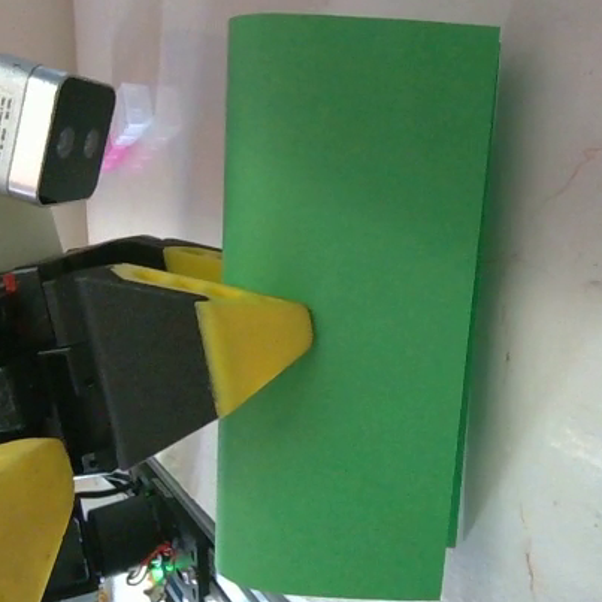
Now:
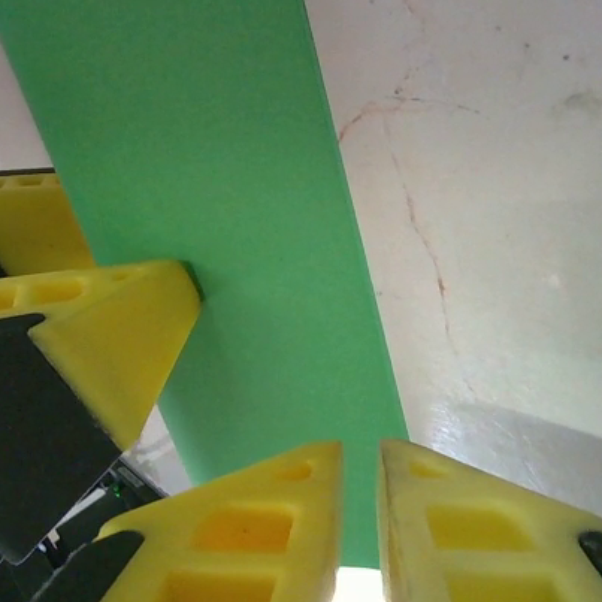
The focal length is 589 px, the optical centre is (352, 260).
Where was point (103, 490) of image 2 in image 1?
[131, 494]
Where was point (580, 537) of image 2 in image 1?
on the gripper
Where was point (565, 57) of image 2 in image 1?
[595, 263]
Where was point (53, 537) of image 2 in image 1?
[88, 514]
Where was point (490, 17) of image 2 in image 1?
[568, 237]
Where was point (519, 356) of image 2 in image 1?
[540, 402]
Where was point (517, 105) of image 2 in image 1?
[570, 276]
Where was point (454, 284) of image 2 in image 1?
[516, 357]
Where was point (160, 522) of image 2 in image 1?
on the gripper
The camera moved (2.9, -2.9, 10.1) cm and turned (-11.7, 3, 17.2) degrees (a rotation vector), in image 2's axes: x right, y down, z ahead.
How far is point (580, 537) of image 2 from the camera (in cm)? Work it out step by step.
Match in image 1: it moves with the camera, so can't triangulate
Estimated depth: about 6.3 cm
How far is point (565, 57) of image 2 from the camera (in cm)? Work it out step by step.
Match in image 1: (595, 263)
Lens distortion: small
With the camera's turn undone = (595, 263) rotated by (11.7, -3, -17.2) degrees = (539, 75)
Shift in x = 539 - 565 = -26 px
Pixels from centre = 539 - 352 = 187 px
Depth = (focal length * move right - pixels from centre * move ahead) / shift = (589 * 2.9 - 187 * 10.1) / (-26) = (1708.1 - 1888.7) / (-26) = -180.6 / (-26) = 6.9 cm
